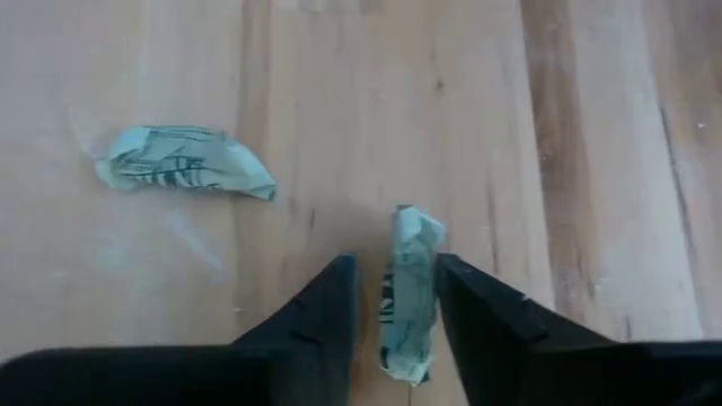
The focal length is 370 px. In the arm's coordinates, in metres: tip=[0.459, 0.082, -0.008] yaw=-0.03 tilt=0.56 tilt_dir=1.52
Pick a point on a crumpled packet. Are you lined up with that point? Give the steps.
Crumpled packet: pixel (408, 294)
Spot straight below the gripper: (399, 266)
Offset right in the image ~ 0.000 m
Offset up in the image ~ -0.008 m
Image right, in the arm's axes = (cos(yaw), sin(yaw)) = (cos(-0.03), sin(-0.03)) = (1.000, -0.030)
Image up, in the arm's axes = (-sin(yaw), cos(yaw)) = (0.030, 1.000)
Move = offset right * image right + offset up * image up = 0.000 * (1.000, -0.030) + (-0.008) * (0.030, 1.000) = (0.000, -0.008) m
New position = tip + move = (0.459, 0.082) + (0.000, -0.008) = (0.459, 0.074) m
Length of the move = sqrt(0.000**2 + (-0.008)**2) = 0.008 m
Lined up (within 0.02 m)? 0.008 < 0.02, so yes
